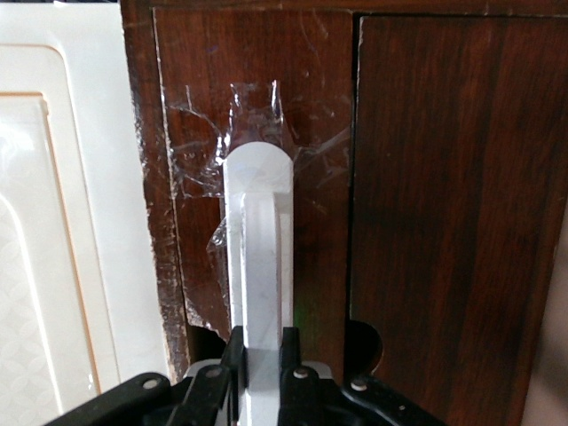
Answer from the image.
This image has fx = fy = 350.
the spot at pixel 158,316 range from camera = 18.1 centimeters
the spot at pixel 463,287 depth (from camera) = 18.0 centimeters
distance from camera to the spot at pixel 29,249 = 16.8 centimeters
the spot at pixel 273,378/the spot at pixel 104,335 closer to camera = The spot at pixel 273,378
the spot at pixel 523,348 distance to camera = 19.7 centimeters
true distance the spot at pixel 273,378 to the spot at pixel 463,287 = 11.2 centimeters
